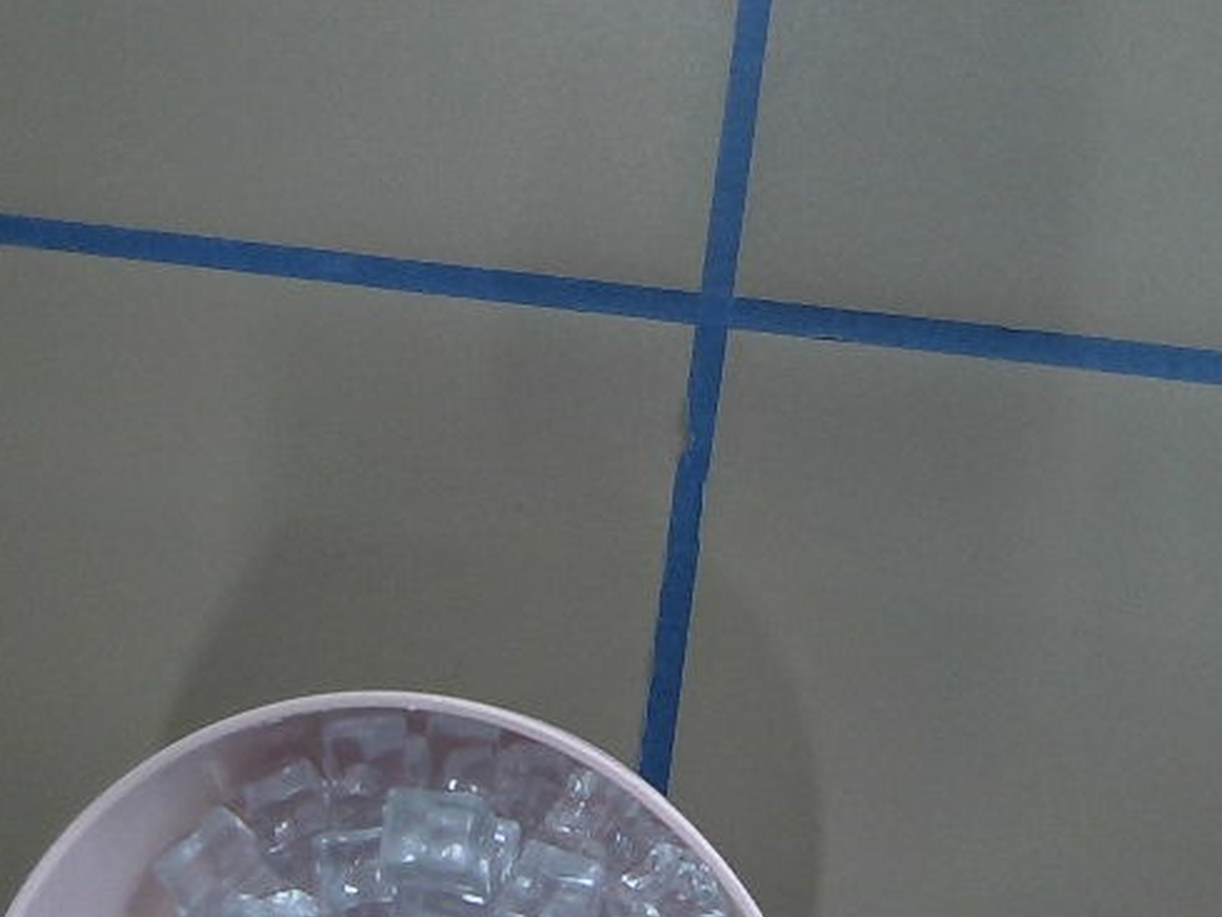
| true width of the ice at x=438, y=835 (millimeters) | 27 |
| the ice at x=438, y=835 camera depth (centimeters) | 28.4 |
